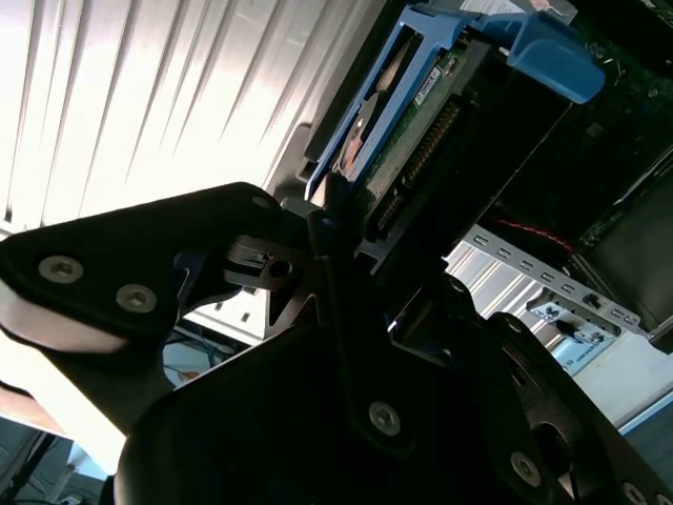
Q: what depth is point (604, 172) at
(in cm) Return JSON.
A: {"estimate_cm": 40.0}
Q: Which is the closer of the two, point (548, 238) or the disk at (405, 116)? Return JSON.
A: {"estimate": "disk at (405, 116)"}
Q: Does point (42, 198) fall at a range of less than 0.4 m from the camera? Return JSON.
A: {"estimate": false}
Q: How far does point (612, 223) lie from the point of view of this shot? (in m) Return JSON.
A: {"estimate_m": 0.465}
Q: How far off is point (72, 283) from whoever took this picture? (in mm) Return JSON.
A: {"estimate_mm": 70}
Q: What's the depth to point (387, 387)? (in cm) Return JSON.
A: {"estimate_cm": 7.4}
